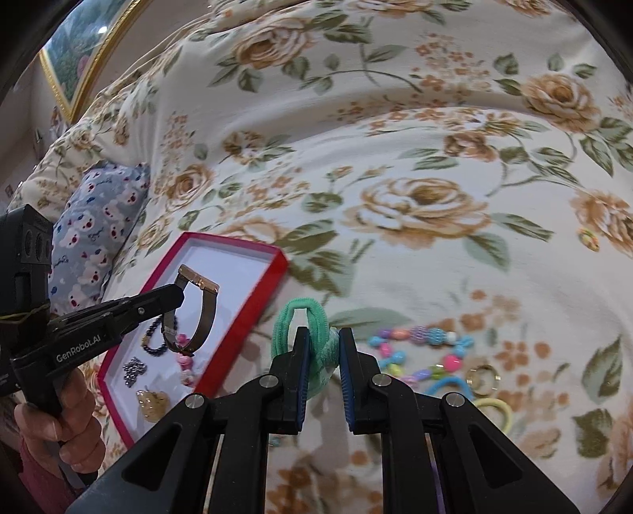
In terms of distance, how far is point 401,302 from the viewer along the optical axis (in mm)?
190

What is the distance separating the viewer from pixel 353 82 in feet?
1.122

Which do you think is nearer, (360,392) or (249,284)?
(360,392)

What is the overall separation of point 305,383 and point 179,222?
533 millimetres

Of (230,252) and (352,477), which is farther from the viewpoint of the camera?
(230,252)

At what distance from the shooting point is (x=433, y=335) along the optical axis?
0.530 ft

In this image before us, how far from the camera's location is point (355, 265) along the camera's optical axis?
0.232 meters

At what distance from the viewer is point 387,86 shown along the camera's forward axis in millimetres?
329

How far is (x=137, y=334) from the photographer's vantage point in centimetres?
28.2

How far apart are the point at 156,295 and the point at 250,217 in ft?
0.784

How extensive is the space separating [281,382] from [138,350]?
12.43 inches

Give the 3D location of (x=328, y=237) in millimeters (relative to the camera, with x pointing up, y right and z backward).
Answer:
(38, 8, -271)

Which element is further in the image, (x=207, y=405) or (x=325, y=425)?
(x=325, y=425)

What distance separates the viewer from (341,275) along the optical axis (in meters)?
0.232

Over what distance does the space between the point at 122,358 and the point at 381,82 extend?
0.628m

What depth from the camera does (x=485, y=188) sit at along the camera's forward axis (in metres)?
0.222

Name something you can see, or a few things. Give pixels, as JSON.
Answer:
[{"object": "green hair tie", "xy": [303, 316]}, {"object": "blue tie", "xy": [449, 386]}, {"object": "yellow tie", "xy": [491, 407]}, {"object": "gold ring", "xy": [483, 376]}]

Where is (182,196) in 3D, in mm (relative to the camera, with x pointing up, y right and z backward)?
(192, -356, -532)
